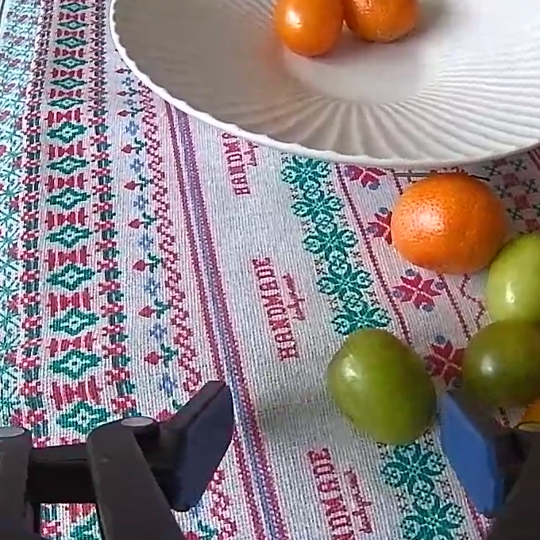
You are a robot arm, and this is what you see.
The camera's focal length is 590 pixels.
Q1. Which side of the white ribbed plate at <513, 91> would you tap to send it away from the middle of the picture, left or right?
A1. left

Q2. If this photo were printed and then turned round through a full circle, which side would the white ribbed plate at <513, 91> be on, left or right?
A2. right

